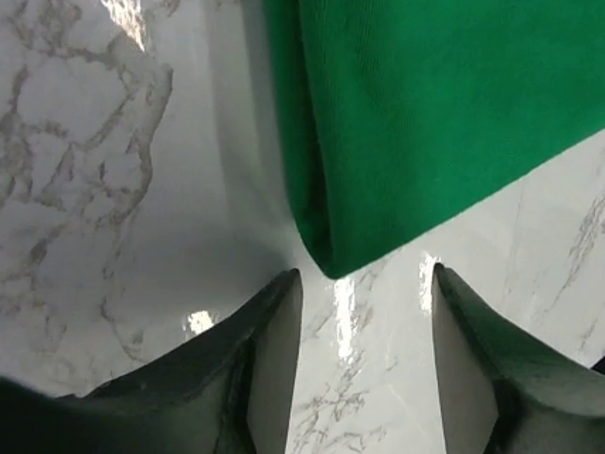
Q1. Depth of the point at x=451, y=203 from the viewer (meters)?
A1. 0.149

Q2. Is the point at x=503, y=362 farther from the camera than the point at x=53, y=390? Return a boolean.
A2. False

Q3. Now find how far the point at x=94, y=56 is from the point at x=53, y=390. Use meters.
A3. 0.073

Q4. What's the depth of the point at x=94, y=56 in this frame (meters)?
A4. 0.100

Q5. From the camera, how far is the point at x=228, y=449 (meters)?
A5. 0.073

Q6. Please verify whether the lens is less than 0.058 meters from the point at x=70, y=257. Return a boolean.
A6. False

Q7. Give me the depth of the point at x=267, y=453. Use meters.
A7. 0.097

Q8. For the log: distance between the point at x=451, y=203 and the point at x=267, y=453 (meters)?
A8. 0.084

